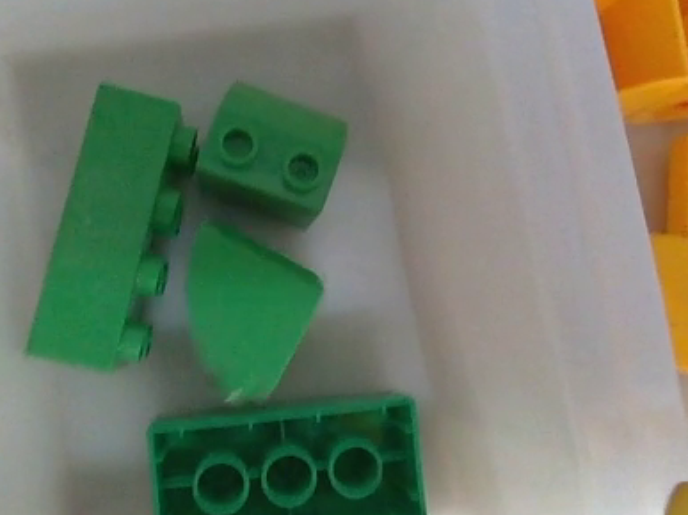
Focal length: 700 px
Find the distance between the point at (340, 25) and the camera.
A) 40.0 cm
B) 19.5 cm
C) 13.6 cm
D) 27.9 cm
B
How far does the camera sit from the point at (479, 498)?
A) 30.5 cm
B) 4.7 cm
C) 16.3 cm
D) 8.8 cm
C
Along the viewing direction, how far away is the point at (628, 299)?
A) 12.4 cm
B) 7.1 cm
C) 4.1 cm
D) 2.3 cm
A
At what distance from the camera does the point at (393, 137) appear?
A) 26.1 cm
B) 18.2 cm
B
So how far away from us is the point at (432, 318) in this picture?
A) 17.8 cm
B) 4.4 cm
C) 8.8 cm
A
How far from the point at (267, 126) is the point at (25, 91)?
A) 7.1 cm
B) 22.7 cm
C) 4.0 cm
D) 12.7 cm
A
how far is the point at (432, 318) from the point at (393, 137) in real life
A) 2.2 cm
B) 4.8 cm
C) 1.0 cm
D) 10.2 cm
B
